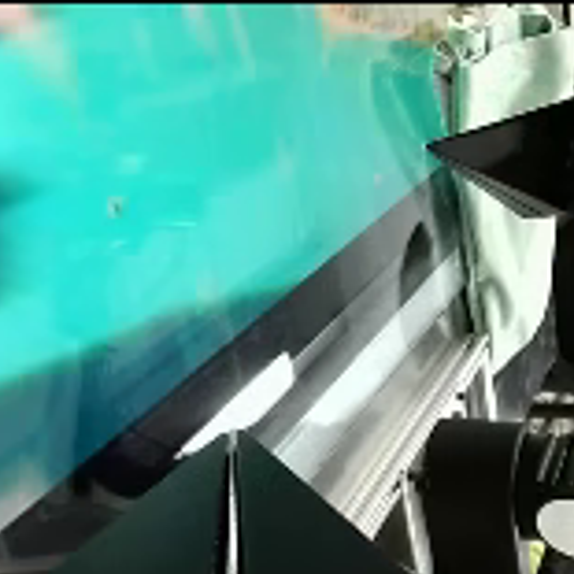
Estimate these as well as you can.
Q1. Tell me the distance from the camera to the point at (x=20, y=283). Tell me briefly.
A1. Approximately 35 cm.

Q2. Out of the point at (x=549, y=38) and the point at (x=486, y=501), which is closer in? Tell me briefly.
A2. The point at (x=486, y=501), it seems.

Q3. depth of the point at (x=349, y=87)
Tell me briefly.
A3. About 62 cm from the camera.

Q4. Which of the point at (x=298, y=38) or the point at (x=386, y=405) is the shorter distance from the camera? Answer in a sentence.
A4. That would be the point at (x=298, y=38).

